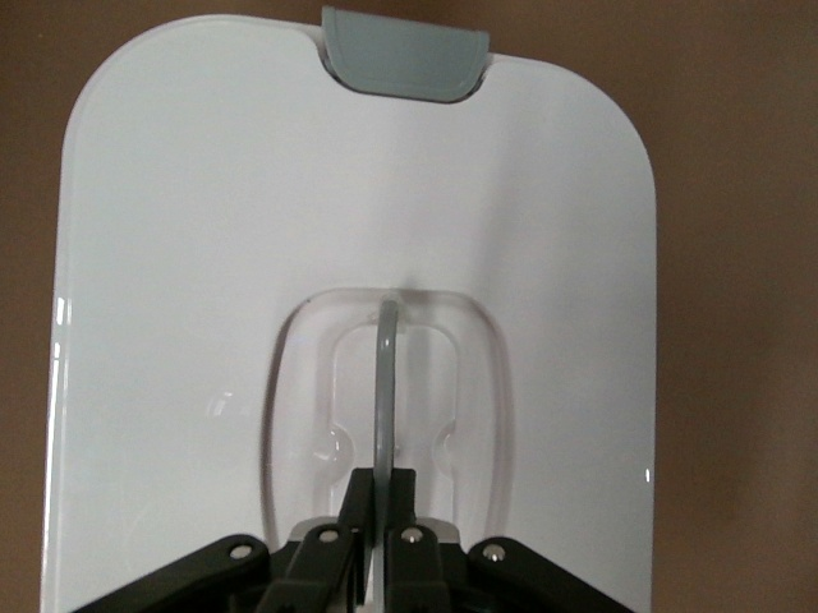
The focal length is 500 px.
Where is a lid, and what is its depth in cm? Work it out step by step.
Location: (192, 256)
Edge pixels: (52, 313), (654, 320)
Apparent span = √((654 − 52)² + (320 − 313)²) = 602 px
Real span ≈ 23.6 cm
Distance = focal length × real span / apparent span = 500 × 23.6 / 602 = 19.6 cm
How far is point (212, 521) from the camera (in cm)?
18.5
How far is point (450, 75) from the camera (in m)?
0.202
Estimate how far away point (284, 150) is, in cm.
19.4
